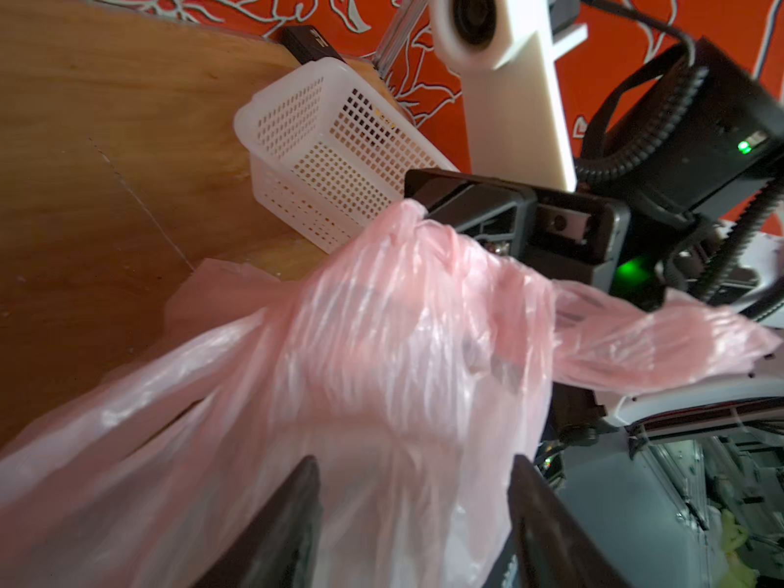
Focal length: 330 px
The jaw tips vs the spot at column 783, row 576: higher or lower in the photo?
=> higher
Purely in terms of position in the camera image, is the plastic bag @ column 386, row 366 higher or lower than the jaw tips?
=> higher
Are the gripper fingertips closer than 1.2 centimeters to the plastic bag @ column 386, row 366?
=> no
